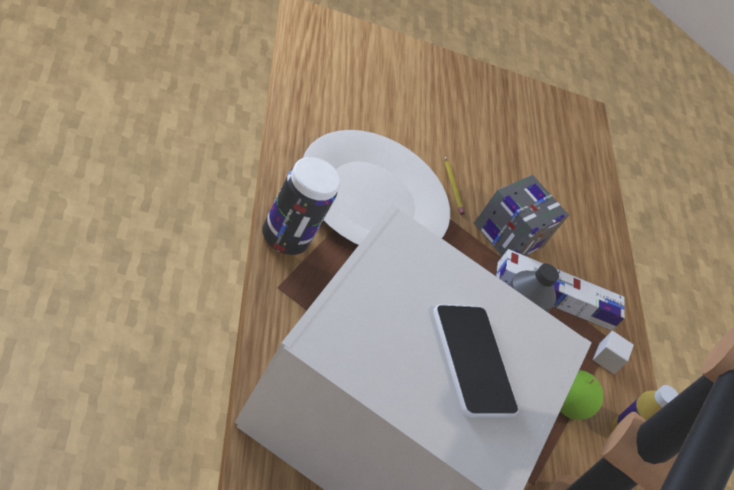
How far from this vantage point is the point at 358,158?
1659mm

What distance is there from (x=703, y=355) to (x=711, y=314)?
0.185 m

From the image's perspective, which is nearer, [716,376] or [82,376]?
[716,376]

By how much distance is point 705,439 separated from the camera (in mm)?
1012

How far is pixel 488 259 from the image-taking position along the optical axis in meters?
1.638

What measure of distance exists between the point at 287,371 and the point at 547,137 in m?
0.881

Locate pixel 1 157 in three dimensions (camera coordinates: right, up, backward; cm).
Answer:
(-88.9, 21.3, -260.3)

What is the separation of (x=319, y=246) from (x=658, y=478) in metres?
0.560

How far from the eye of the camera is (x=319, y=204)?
140.8 cm

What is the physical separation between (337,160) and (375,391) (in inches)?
21.53

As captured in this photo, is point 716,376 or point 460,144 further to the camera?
point 460,144

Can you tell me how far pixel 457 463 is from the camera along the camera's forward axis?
45.54 inches

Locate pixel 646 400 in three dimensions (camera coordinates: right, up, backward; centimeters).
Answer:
(38.3, -21.3, -146.6)

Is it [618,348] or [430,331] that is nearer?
[430,331]

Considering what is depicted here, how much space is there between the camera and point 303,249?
149.0 centimetres

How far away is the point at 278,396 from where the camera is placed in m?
1.216

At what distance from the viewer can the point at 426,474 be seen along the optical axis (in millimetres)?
1177
